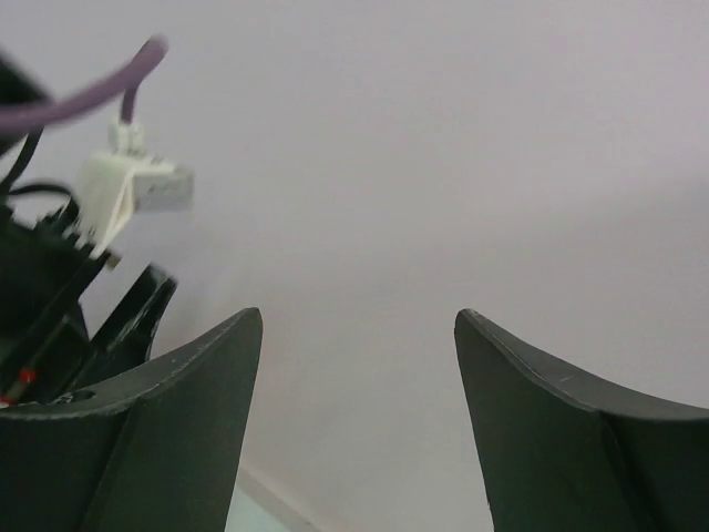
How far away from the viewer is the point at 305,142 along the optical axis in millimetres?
362

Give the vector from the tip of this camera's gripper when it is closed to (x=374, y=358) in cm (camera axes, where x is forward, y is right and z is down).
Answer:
(22.5, 1.7, 6.4)

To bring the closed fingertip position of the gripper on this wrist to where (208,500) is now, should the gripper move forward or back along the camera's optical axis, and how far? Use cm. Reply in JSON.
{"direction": "back", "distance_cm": 4.7}

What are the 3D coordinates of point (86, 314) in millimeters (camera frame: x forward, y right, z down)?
(432, -268, 50)

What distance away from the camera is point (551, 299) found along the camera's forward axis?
13.21 inches

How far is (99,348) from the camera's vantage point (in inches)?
9.01

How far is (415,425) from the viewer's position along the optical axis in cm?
37.4

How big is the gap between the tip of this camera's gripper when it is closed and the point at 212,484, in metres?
0.07

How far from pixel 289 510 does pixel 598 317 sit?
1.072 ft

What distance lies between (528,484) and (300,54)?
0.35m

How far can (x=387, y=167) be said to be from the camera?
1.148ft

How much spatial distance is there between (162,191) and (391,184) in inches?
6.70

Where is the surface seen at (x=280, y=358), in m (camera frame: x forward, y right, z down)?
(0.394, -0.068, 0.085)

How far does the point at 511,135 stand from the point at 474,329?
9.65 inches

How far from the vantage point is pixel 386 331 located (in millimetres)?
369

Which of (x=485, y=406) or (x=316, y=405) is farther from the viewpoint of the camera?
(x=316, y=405)

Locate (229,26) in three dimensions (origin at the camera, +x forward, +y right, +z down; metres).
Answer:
(0.363, -0.105, -0.199)

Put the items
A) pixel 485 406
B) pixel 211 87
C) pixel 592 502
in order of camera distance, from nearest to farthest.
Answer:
pixel 592 502
pixel 485 406
pixel 211 87

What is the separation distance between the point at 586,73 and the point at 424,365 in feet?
0.82

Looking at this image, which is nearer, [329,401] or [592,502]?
[592,502]

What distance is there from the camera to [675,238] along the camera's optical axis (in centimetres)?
31.0

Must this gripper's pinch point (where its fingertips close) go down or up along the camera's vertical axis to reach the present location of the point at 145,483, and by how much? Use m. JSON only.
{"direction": "down", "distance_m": 0.020}

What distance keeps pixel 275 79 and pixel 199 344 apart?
0.31 m

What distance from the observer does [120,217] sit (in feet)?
0.81

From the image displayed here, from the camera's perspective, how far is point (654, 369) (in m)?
0.33

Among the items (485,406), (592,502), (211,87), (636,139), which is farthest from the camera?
(211,87)

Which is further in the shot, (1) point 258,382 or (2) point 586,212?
(1) point 258,382
